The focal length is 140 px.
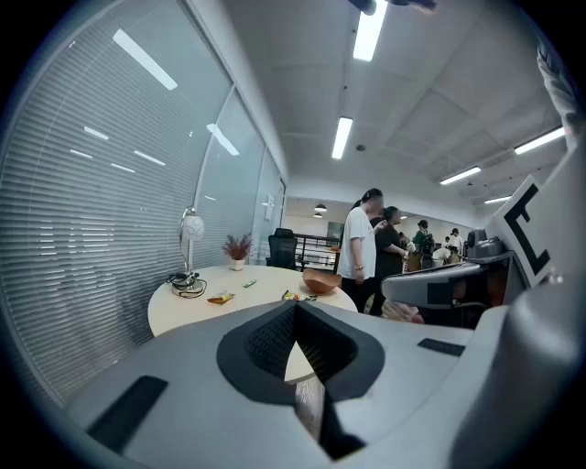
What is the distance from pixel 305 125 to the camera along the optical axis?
2677 mm

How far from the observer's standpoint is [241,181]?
1433 mm

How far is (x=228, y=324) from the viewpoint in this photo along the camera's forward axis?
0.07 metres

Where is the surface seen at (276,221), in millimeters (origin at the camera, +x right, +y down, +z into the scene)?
(-435, -282, 3282)

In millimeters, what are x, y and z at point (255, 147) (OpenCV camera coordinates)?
(-509, -1108, 1600)

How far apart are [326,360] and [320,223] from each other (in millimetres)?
4624

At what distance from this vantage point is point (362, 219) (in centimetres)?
121.3

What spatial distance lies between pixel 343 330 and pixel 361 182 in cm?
435.7

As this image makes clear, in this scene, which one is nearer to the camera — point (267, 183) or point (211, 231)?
point (211, 231)

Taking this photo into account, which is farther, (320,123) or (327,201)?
(327,201)

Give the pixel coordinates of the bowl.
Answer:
(321,281)

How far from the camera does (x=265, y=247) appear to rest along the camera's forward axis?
2.73m

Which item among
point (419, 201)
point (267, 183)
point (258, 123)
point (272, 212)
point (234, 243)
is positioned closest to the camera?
point (234, 243)

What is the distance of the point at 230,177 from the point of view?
1.21m

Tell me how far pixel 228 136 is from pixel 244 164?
424 millimetres

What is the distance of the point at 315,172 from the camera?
3.78m

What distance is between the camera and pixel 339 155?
2679 mm

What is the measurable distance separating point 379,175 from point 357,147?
6.013 feet
